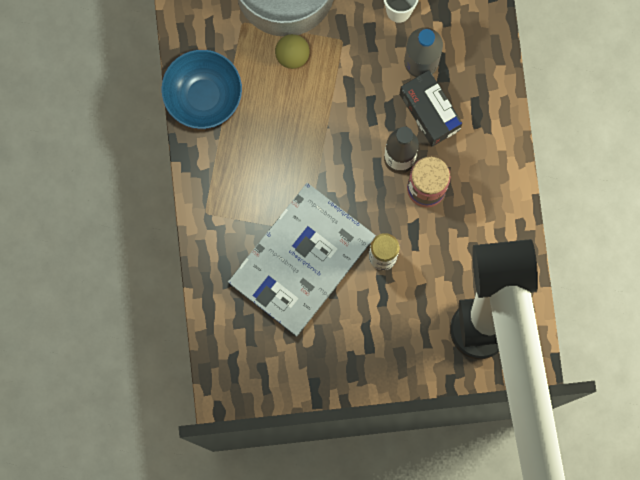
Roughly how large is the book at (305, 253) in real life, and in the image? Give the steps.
Physical span ≈ 24.4 cm
Endpoints: (262, 309), (341, 209)
Span in pixels = √((341 - 262)² + (309 - 209)²) = 127 px
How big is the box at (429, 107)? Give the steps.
Physical span ≈ 12.6 cm
Endpoints: (413, 80), (447, 136)
Span in pixels = √((447 - 413)² + (136 - 80)²) = 66 px
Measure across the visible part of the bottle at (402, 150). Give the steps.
Physical span ≈ 5.7 cm
Endpoints: (386, 146), (416, 154)
Span in pixels = √((416 - 386)² + (154 - 146)²) = 31 px
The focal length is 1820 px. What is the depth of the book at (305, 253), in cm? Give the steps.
Depth = focal length × physical span / span in pixels = 1820 × 24.4 / 127 = 349.7 cm
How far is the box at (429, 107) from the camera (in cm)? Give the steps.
Depth = focal length × physical span / span in pixels = 1820 × 12.6 / 66 = 347.5 cm
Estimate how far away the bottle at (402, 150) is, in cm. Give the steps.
Depth = focal length × physical span / span in pixels = 1820 × 5.7 / 31 = 334.6 cm
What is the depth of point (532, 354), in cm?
289.6
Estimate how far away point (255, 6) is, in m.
3.545
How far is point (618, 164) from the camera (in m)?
4.137
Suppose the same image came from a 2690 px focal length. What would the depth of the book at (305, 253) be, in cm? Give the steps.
Depth = focal length × physical span / span in pixels = 2690 × 24.4 / 127 = 516.8 cm
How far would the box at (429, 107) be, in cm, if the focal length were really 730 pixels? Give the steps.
Depth = focal length × physical span / span in pixels = 730 × 12.6 / 66 = 139.4 cm
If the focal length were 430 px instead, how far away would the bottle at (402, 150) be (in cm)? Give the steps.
Depth = focal length × physical span / span in pixels = 430 × 5.7 / 31 = 79.1 cm
